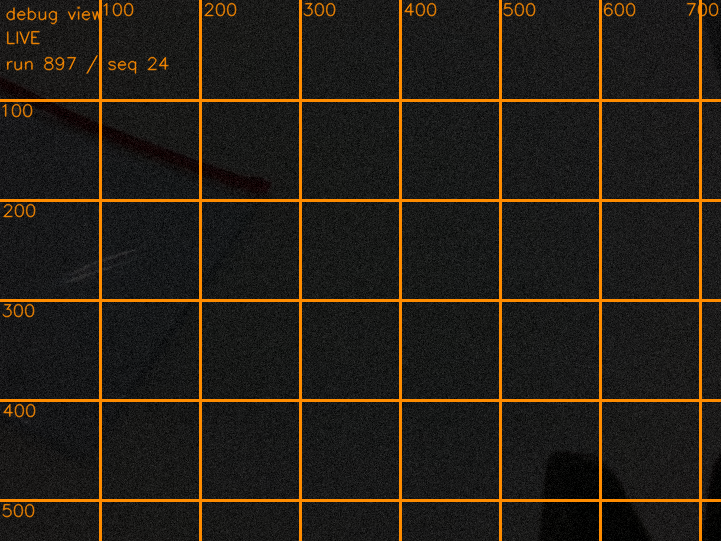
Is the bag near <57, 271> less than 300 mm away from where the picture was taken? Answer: No
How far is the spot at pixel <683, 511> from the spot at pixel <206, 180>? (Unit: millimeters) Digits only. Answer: 385
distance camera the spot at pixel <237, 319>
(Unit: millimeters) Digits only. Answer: 530
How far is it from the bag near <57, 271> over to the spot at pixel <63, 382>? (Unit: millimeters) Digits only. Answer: 86
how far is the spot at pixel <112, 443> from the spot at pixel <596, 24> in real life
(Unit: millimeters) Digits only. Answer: 521
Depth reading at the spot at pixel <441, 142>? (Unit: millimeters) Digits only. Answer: 621
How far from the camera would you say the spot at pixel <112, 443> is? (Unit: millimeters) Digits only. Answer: 481
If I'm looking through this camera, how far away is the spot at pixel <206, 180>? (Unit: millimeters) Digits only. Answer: 592
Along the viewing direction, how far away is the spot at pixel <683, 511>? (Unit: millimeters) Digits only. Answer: 467
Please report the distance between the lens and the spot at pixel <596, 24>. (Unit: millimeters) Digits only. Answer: 700
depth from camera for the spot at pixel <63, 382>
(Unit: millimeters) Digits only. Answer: 501
